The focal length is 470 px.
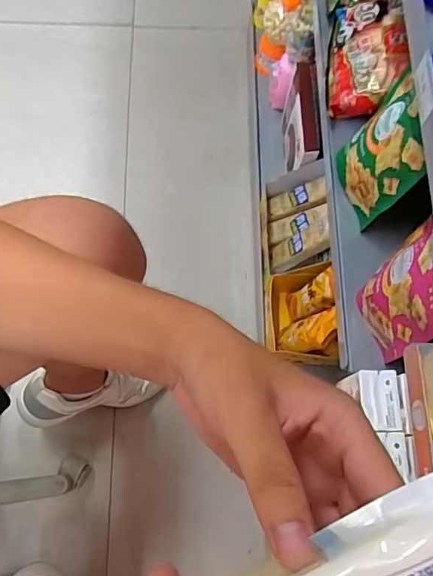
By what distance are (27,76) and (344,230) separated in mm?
851

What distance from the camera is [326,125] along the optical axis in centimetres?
69.4

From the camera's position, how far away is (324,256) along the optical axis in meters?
0.80

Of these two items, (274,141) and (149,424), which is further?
(274,141)

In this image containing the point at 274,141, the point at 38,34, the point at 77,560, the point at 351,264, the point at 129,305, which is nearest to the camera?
the point at 129,305

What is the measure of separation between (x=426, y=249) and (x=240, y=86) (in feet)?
3.04

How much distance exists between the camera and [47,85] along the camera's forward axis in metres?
1.10

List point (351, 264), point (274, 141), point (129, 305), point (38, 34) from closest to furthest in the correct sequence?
point (129, 305)
point (351, 264)
point (274, 141)
point (38, 34)

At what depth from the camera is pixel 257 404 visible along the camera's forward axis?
19.9 centimetres

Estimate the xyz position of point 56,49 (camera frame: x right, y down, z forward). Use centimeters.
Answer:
(-38.4, -56.6, 117.7)

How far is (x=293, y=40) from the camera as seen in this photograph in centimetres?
90.2

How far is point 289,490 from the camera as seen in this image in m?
0.17

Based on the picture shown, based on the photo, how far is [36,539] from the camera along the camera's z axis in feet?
2.51

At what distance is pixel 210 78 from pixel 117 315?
1.17 meters

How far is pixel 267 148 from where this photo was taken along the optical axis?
1018mm

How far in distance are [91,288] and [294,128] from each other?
70.8cm

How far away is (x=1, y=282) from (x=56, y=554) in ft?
2.25

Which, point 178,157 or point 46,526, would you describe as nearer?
point 46,526

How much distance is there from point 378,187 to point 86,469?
0.65 meters

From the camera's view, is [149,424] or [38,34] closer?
[149,424]

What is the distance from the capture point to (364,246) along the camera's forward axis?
63.6 cm

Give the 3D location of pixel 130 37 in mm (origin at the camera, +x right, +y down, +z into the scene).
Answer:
(-219, -622, 1247)

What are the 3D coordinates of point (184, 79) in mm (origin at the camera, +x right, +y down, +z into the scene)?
(-86, -539, 1298)
